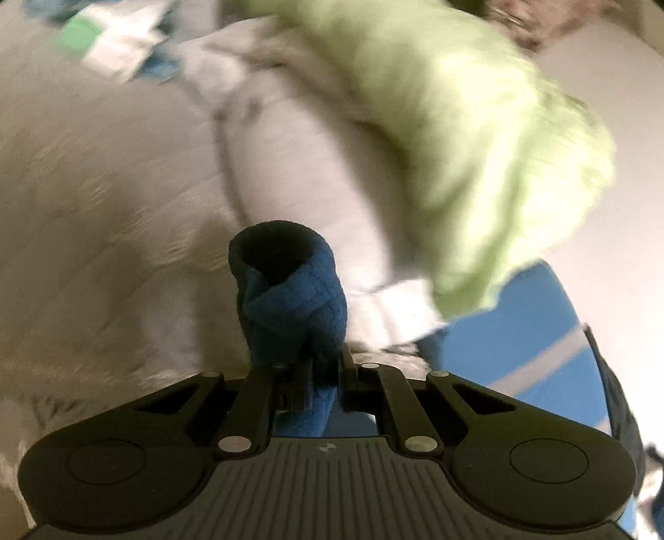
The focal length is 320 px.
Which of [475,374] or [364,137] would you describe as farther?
[475,374]

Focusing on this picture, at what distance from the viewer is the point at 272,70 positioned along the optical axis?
0.318 meters

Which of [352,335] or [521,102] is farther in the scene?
[352,335]

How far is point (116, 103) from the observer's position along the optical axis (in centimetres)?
24.7

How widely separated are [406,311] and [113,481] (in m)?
0.369

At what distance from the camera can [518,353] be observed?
45.8 cm

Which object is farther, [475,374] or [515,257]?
[475,374]

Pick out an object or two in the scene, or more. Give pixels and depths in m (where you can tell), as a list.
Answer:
- lime green blanket (477, 144): 0.192 m
- pale quilted cover (97, 207)

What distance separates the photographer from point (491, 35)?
0.223 m

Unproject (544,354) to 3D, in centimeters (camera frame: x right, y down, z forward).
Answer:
(37.3, 14.4, 44.8)

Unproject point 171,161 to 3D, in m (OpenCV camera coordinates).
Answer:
(-0.165, -0.113, 0.283)

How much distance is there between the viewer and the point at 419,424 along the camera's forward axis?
0.066 metres

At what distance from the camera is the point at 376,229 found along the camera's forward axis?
26.4 centimetres

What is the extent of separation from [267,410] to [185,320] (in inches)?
7.49

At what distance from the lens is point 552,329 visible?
0.458 metres

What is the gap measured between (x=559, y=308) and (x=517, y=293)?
0.100m

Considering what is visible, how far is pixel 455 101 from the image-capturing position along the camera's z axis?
186mm

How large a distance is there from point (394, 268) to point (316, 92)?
0.640 feet
